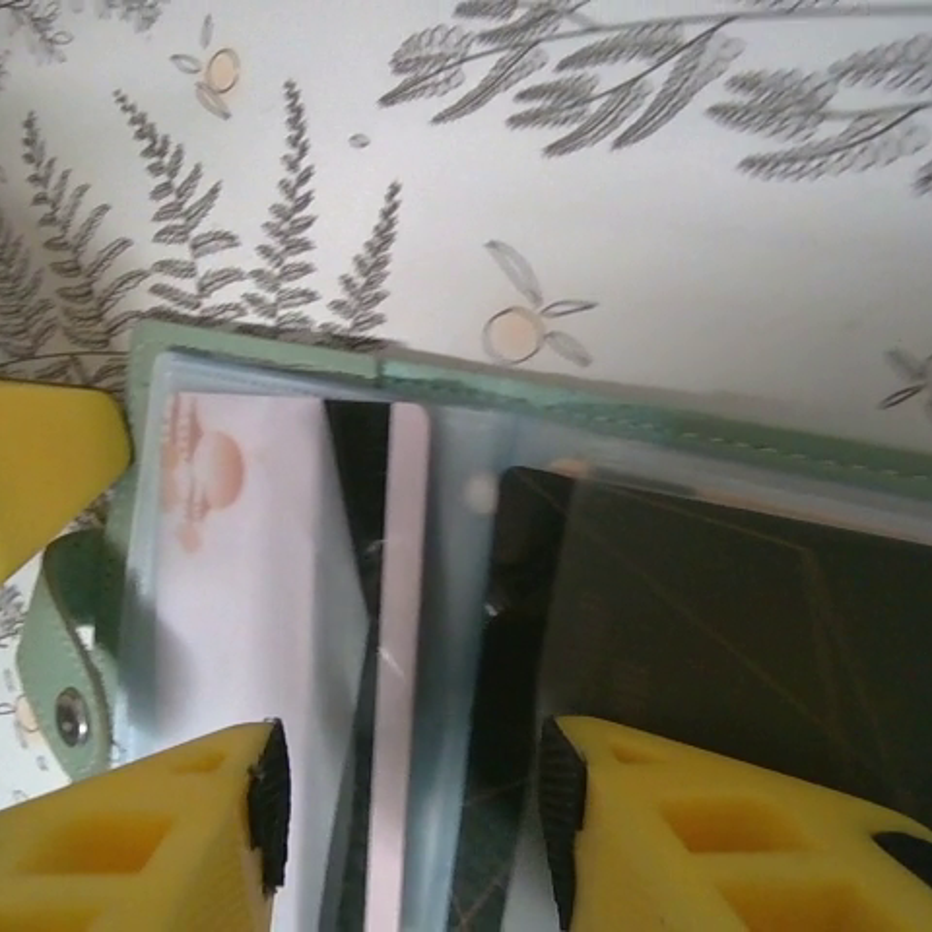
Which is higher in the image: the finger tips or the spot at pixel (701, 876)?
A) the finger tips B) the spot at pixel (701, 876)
A)
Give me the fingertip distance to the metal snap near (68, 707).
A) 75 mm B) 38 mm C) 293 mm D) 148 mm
A)
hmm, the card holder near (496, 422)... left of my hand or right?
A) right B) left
A)
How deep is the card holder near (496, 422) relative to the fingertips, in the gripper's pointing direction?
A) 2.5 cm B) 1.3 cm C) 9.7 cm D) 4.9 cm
A)
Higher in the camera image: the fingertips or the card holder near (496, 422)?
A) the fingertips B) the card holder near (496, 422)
B)
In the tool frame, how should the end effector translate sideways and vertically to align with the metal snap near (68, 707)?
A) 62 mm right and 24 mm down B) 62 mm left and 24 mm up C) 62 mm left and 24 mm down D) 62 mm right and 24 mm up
C)
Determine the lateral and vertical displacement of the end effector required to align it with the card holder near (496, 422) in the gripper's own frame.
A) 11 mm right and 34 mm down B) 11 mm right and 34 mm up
B)
